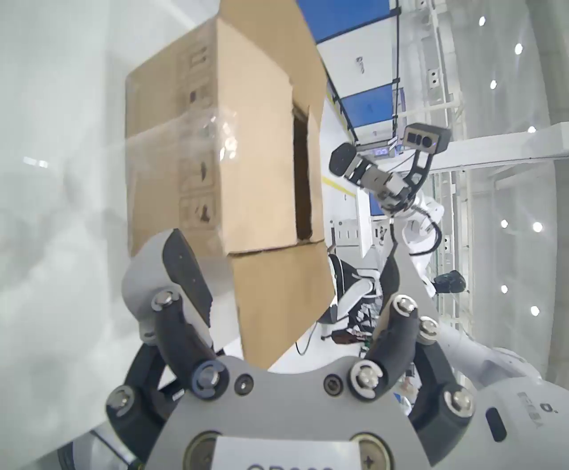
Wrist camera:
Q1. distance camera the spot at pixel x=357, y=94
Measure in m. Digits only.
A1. 3.41

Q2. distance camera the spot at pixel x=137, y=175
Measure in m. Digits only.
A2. 0.26

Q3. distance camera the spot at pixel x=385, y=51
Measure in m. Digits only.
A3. 2.59

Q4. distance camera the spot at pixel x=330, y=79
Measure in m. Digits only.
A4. 3.09

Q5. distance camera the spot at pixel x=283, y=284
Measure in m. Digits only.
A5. 0.28

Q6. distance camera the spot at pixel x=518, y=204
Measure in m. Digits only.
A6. 4.72

